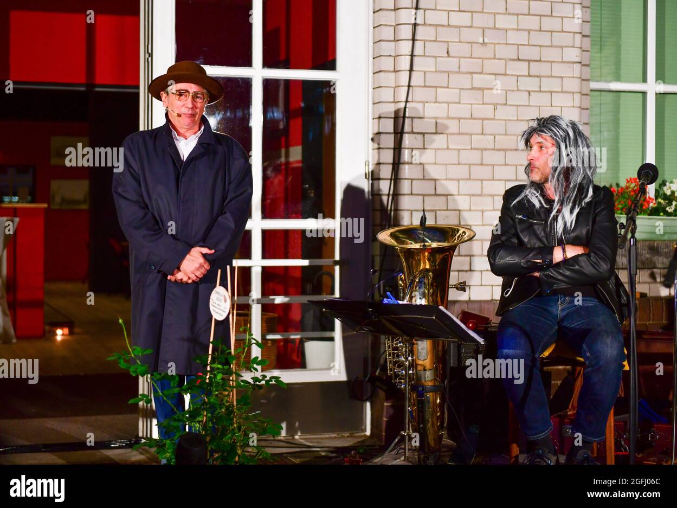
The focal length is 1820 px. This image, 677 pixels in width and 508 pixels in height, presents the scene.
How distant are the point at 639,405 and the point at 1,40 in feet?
41.1

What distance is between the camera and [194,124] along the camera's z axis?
874 cm

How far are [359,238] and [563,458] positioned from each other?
6.20 ft

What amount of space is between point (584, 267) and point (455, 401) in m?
1.76

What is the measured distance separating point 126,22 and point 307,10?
10571 millimetres

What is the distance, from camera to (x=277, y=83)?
10530 mm

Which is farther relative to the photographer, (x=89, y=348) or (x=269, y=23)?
(x=89, y=348)

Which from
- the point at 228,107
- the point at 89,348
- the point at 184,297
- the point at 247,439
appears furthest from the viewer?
the point at 89,348

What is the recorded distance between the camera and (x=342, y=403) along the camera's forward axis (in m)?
10.9

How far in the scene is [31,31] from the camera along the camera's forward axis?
20.9m

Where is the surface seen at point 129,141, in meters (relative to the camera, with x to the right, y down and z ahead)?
(-0.99, -0.53, 8.64)

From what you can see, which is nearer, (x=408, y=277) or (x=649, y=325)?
(x=408, y=277)

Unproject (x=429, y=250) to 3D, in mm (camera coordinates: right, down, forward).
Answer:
(451, -16, 9024)

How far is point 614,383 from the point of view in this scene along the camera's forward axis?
27.7 ft

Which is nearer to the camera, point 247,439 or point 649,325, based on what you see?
point 247,439

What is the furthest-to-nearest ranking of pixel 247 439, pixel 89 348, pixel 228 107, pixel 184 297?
1. pixel 89 348
2. pixel 228 107
3. pixel 184 297
4. pixel 247 439

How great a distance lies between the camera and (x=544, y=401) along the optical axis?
8.48m

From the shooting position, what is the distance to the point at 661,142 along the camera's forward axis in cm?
1224

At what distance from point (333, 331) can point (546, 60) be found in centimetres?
208

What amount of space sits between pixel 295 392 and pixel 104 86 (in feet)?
48.5

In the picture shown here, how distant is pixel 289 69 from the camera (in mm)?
10562

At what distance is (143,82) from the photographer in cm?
1026
